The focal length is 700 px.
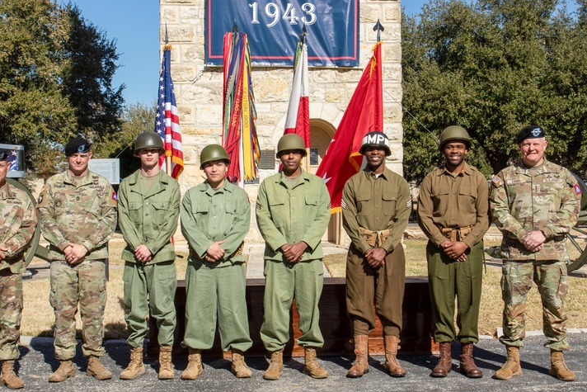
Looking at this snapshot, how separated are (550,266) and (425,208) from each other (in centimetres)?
101

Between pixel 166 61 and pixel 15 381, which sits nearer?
pixel 15 381

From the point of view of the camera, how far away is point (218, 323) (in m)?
5.62

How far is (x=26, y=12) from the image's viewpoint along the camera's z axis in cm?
2603

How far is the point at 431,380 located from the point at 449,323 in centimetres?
46

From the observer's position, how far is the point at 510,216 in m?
5.35

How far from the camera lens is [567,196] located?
533 centimetres

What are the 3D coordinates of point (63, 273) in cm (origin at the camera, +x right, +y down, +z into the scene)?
(-174, 58, 523)

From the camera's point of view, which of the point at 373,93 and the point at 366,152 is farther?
the point at 373,93

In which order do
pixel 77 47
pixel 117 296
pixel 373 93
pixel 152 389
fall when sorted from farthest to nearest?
pixel 77 47 > pixel 117 296 > pixel 373 93 > pixel 152 389

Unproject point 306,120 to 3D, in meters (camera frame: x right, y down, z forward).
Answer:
(0.14, -0.82, 7.48)

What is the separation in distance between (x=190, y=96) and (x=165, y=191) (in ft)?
23.5

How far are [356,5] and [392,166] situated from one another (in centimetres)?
298

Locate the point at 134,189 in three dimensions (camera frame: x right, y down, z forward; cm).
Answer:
(-125, -5, 544)

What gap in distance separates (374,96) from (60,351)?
377 centimetres

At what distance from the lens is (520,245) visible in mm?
5322

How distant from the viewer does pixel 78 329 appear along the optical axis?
6.64 m

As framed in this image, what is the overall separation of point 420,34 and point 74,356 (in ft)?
79.1

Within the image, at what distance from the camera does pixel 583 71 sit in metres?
22.8

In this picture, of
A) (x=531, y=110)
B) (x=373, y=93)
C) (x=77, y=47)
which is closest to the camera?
(x=373, y=93)

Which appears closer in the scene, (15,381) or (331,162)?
(15,381)

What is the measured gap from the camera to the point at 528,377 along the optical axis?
17.1ft

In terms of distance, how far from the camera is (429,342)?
598 cm
